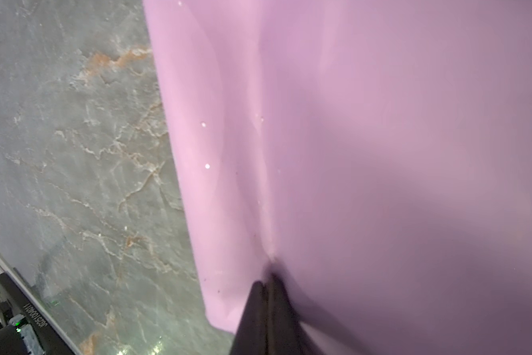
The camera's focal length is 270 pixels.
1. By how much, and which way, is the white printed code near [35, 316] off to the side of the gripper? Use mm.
Maybe 243 mm to the left.
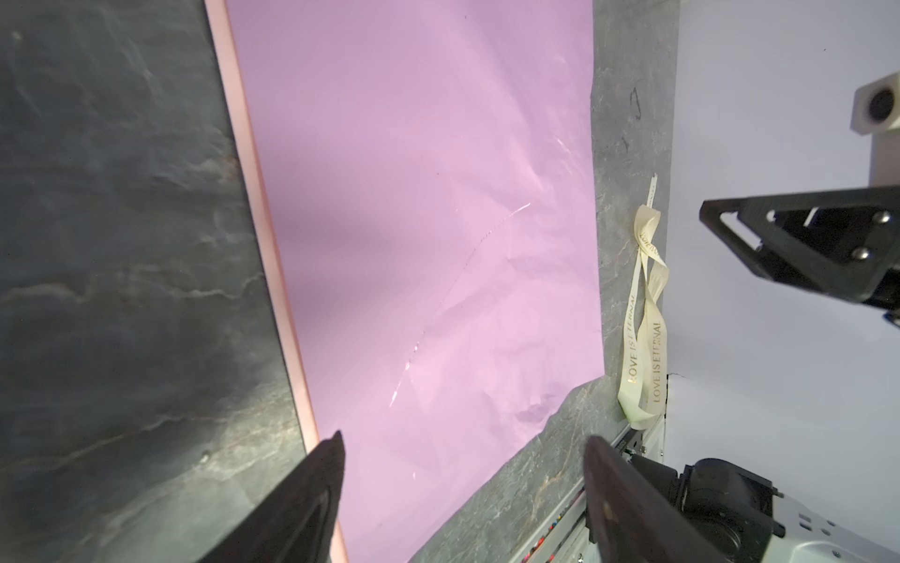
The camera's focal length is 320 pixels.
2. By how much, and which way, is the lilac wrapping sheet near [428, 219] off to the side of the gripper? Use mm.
Maybe 12 mm to the left.
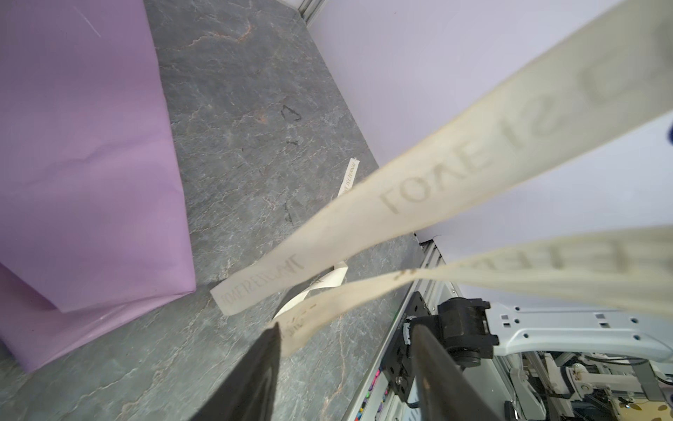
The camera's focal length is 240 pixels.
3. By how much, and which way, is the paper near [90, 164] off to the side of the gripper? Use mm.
Maybe 202 mm to the left.
